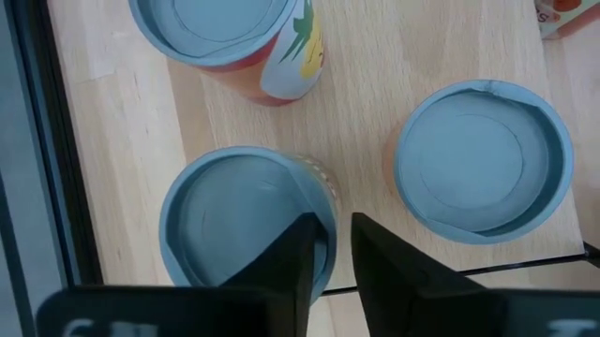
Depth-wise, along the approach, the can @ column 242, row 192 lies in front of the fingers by 0.9cm.
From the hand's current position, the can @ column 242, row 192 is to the left.
